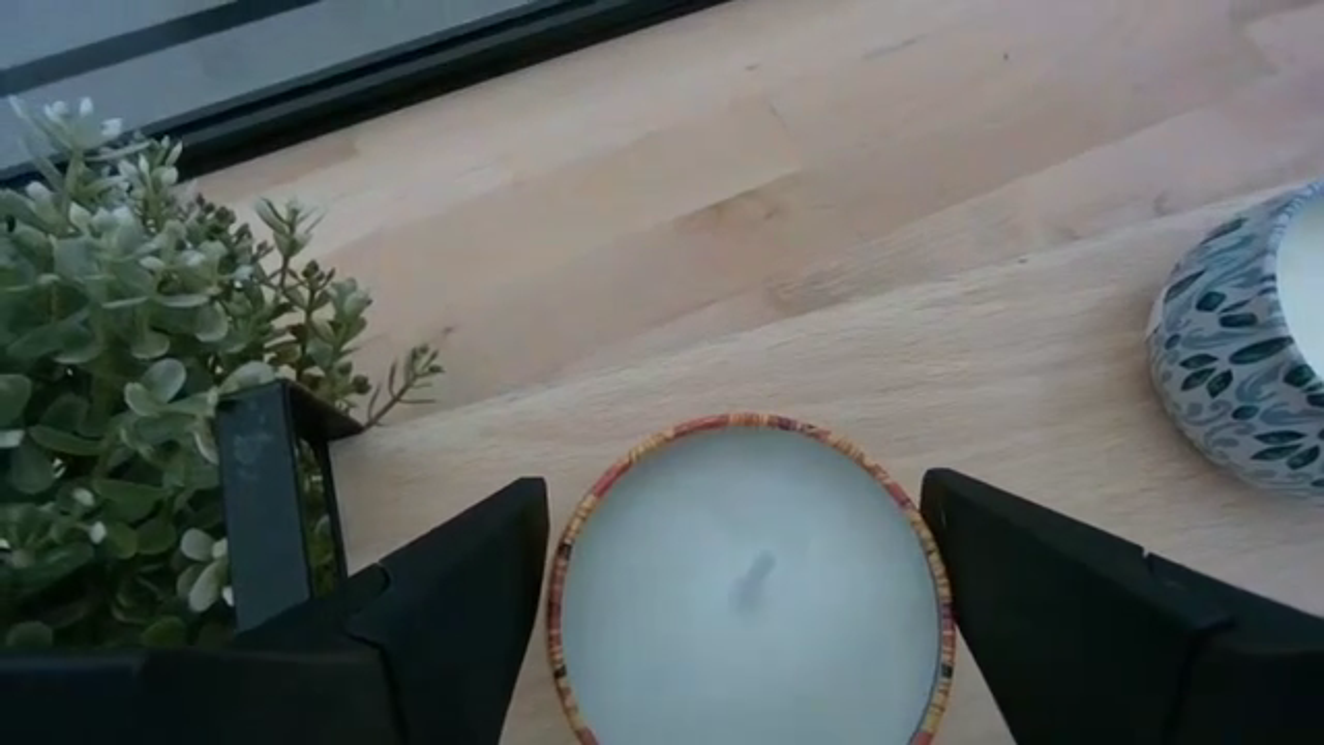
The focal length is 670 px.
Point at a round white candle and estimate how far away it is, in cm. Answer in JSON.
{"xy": [751, 597], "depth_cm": 10.0}
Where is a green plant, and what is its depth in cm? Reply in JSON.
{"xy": [168, 309], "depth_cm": 12.0}
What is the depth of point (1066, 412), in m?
0.143
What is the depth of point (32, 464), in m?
0.101
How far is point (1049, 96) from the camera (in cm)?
35.2
